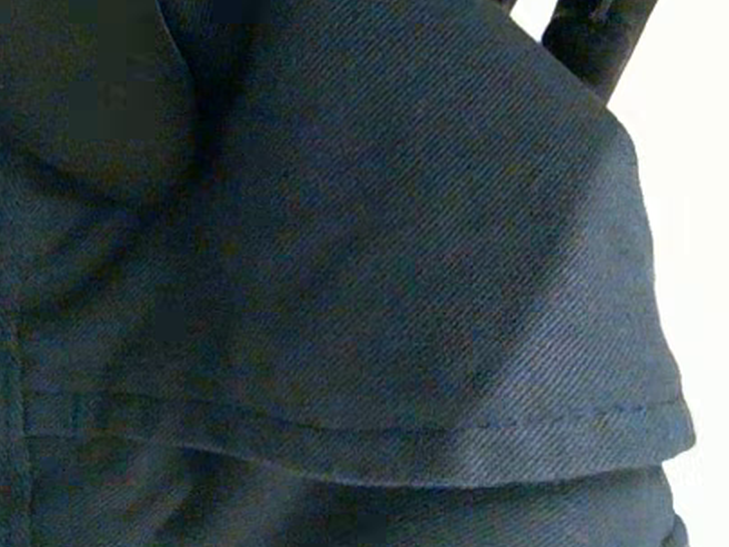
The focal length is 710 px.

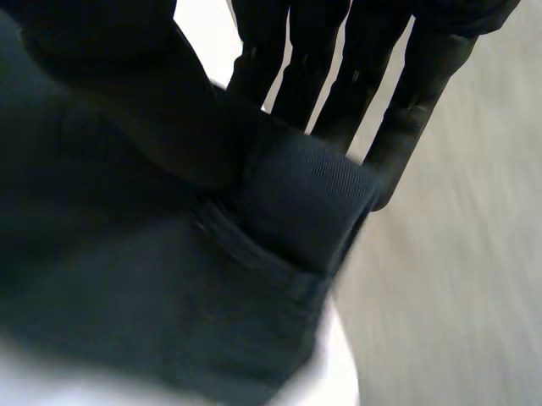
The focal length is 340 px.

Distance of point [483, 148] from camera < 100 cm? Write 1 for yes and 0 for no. 1
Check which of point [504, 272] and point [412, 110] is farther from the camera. point [504, 272]
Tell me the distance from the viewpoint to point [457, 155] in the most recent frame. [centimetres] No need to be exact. 58 cm
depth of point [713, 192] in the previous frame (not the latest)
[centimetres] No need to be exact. 61 cm
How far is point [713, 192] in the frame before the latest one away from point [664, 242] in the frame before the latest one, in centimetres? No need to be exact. 6 cm
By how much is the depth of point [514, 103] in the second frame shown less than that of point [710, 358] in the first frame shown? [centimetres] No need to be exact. 10 cm
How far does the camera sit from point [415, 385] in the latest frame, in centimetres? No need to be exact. 62 cm
